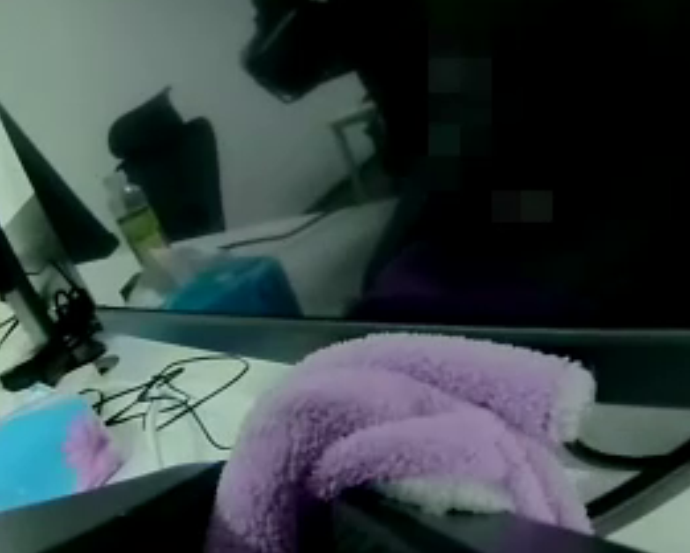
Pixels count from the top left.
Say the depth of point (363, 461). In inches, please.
3.4 inches.
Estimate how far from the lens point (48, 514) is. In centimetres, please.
5.5 centimetres.
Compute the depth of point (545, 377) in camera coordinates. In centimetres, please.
9.2 centimetres.
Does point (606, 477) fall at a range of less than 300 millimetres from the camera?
Yes.
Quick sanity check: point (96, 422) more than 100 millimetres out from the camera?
Yes.
